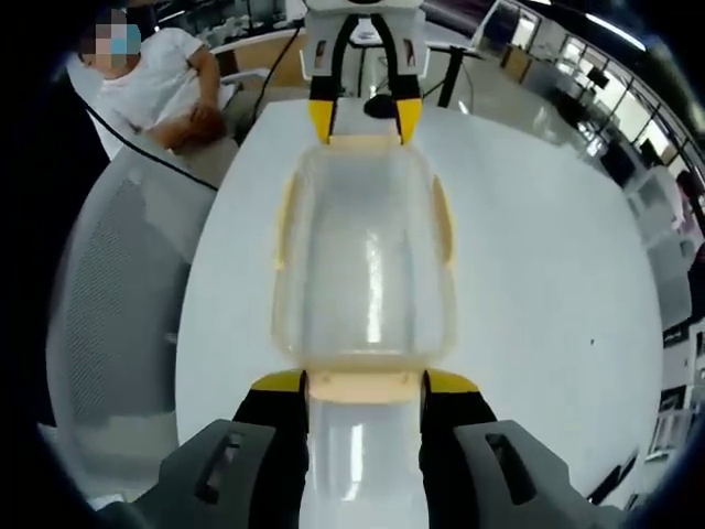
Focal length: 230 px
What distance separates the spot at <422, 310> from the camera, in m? 0.233
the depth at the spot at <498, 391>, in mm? 201
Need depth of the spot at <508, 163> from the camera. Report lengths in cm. 34.2
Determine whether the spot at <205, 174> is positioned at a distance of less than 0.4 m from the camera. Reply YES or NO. NO.
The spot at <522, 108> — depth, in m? 2.172
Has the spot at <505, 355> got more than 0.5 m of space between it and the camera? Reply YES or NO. NO.
